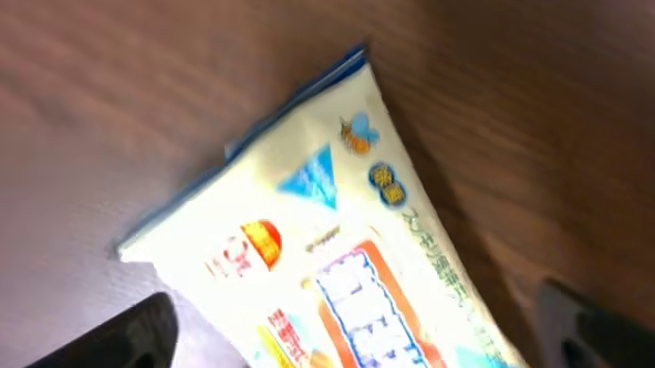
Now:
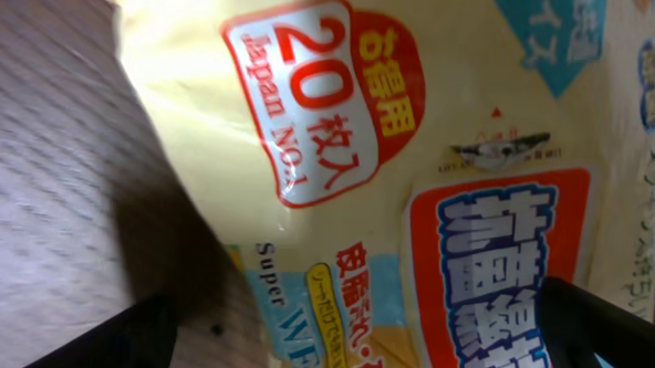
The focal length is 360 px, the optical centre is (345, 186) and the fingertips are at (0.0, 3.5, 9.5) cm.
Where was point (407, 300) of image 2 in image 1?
[321, 335]
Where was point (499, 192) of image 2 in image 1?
[338, 260]
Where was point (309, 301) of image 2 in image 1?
[262, 344]
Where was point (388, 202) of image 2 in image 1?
[289, 290]
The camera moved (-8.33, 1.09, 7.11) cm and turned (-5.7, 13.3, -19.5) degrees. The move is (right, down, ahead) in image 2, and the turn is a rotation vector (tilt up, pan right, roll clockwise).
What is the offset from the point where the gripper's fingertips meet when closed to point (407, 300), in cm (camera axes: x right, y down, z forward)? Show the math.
Match in image 1: (321, 335)
Lens distortion: small
Without the rotation = (321, 335) rotated by (5.7, -13.3, 19.5) degrees = (193, 271)
Parallax in x = 193 - 407 = -214 px
Pixels from centre = 193 - 345 = -152 px
Depth = (focal length * move right - pixels from centre * move ahead) / parallax = (360 * (-8.33) - (-152) * 7.11) / (-214) = (-2998.8 - (-1080.72)) / (-214) = -1918.08 / (-214) = 9.0 cm
Right of the camera = (x - centre x) * depth / focal length = (407 - 345) * 9.0 / 360 = 1.6 cm
Down from the camera = (y - centre y) * depth / focal length = (300 - 186) * 9.0 / 360 = 2.9 cm
From the fingertips = (right, down, depth) - fingertips = (1.6, 2.9, 9.0) - (0.0, 3.5, 9.5) = (1.6, -0.6, -0.5) cm
Is that point where the fingertips would close? yes
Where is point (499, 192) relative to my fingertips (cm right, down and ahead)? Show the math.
Match in image 1: (338, 260)
Lens distortion: small
Without the rotation = (338, 260) rotated by (5.7, -13.3, 19.5) degrees = (236, 205)
Parallax in x = 236 - 499 = -263 px
Pixels from centre = 236 - 345 = -109 px
Depth = (focal length * move right - pixels from centre * move ahead) / parallax = (360 * (-8.33) - (-109) * 7.11) / (-263) = (-2998.8 - (-774.99)) / (-263) = -2223.81 / (-263) = 8.5 cm
Right of the camera = (x - centre x) * depth / focal length = (499 - 345) * 8.5 / 360 = 3.6 cm
Down from the camera = (y - centre y) * depth / focal length = (192 - 186) * 8.5 / 360 = 0.1 cm
From the fingertips = (right, down, depth) - fingertips = (3.6, 0.1, 8.5) - (0.0, 3.5, 9.5) = (3.6, -3.4, -1.0) cm
Is that point where the fingertips would close? no
